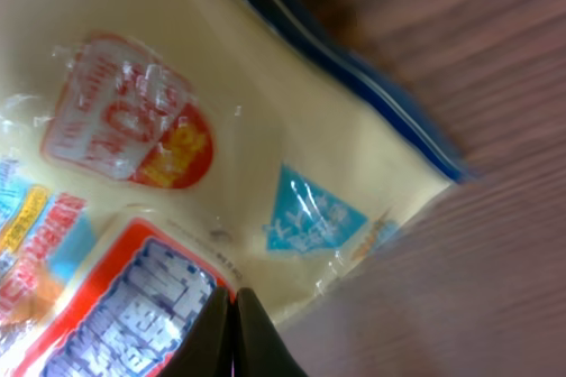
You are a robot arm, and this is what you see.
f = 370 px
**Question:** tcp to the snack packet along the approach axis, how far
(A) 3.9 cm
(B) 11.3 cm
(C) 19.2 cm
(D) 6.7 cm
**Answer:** (A) 3.9 cm

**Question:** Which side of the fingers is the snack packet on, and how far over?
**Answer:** Left by 1.4 cm

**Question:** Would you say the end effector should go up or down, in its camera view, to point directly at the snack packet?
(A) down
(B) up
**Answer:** (B) up

